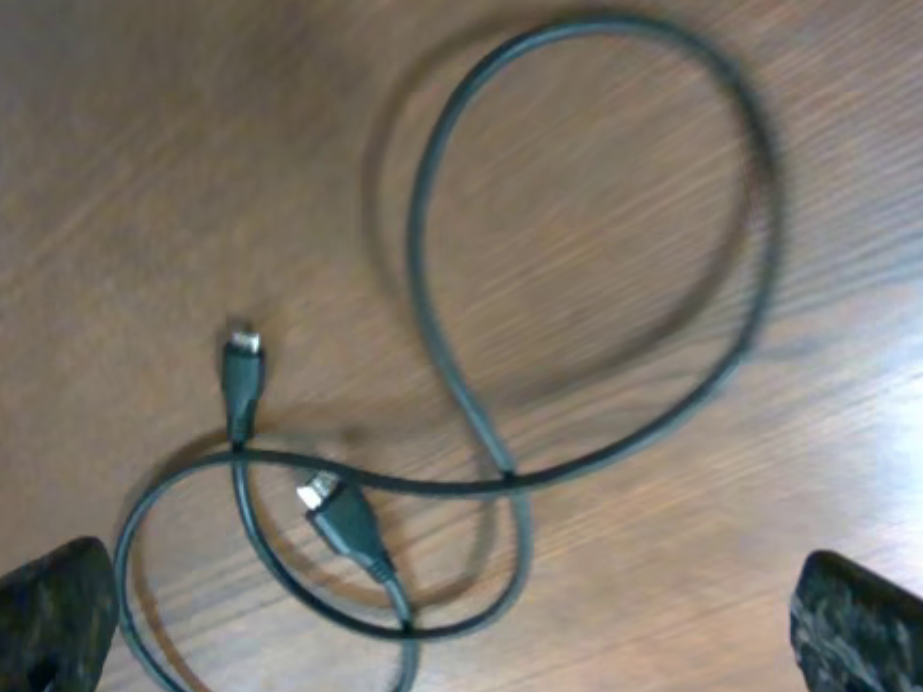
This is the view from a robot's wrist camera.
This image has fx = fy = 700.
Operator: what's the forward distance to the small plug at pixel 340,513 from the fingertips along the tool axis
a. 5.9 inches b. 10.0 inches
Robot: a. 5.9 inches
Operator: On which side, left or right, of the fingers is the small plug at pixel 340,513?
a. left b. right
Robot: a. left
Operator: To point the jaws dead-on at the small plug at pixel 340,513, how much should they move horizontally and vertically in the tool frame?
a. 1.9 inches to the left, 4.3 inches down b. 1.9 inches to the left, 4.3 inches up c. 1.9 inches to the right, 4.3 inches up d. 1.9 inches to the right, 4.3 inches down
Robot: a. 1.9 inches to the left, 4.3 inches down
